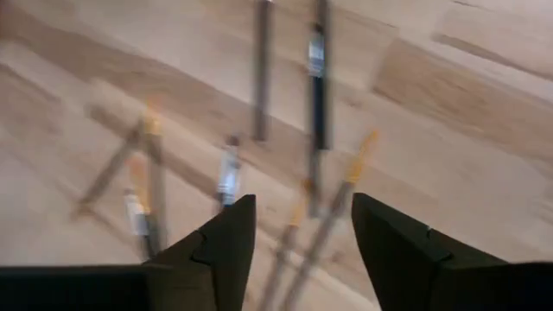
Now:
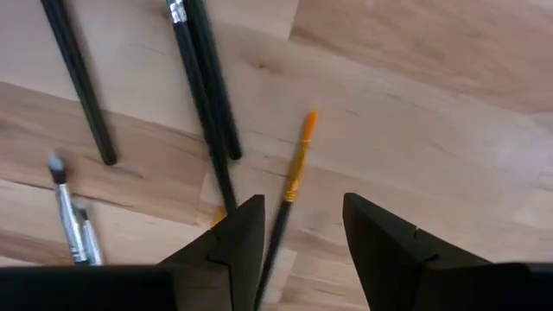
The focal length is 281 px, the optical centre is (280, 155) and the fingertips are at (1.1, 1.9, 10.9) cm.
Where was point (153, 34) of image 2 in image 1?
[299, 81]
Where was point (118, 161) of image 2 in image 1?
[264, 140]
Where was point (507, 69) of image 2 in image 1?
[508, 127]
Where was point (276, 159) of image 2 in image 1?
[347, 156]
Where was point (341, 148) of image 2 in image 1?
[388, 157]
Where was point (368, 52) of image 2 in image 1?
[413, 104]
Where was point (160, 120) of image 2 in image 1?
[293, 124]
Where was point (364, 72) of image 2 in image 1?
[410, 115]
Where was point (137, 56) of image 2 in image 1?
[288, 90]
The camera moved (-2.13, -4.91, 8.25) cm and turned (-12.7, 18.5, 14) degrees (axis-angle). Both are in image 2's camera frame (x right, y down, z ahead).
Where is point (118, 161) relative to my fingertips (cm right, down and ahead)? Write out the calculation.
In image 1: (264, 140)
Lens distortion: small
Without the rotation = (264, 140) rotated by (12.7, -18.5, -14) degrees = (154, 89)
Parallax in y = 89 - 161 = -72 px
Pixels from centre = 89 - 155 = -66 px
Depth = (focal length * move down - pixels from centre * move ahead) / parallax = (281 * (-4.91) - (-66) * 8.25) / (-72) = (-1379.71 - (-544.5)) / (-72) = -835.21 / (-72) = 11.6 cm
Right of the camera = (x - centre x) * depth / focal length = (118 - 280) * 11.6 / 281 = -6.7 cm
Down from the camera = (y - centre y) * depth / focal length = (161 - 155) * 11.6 / 281 = 0.2 cm
From the fingertips = (right, down, depth) - fingertips = (-6.7, 0.2, 11.6) - (1.1, 1.9, 10.9) = (-7.8, -1.7, 0.7) cm
Between the fingers? no
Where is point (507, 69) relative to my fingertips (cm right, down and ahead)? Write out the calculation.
In image 1: (508, 127)
Lens distortion: small
Without the rotation = (508, 127) rotated by (12.7, -18.5, -14) degrees = (376, 33)
Parallax in x = 376 - 507 = -131 px
Pixels from centre = 376 - 280 = 96 px
Depth = (focal length * move right - pixels from centre * move ahead) / parallax = (281 * (-2.13) - 96 * 8.25) / (-131) = (-598.53 - 792) / (-131) = -1390.53 / (-131) = 10.6 cm
Right of the camera = (x - centre x) * depth / focal length = (507 - 280) * 10.6 / 281 = 8.6 cm
Down from the camera = (y - centre y) * depth / focal length = (69 - 155) * 10.6 / 281 = -3.2 cm
From the fingertips = (right, down, depth) - fingertips = (8.6, -3.2, 10.6) - (1.1, 1.9, 10.9) = (7.5, -5.1, -0.3) cm
Between the fingers? no
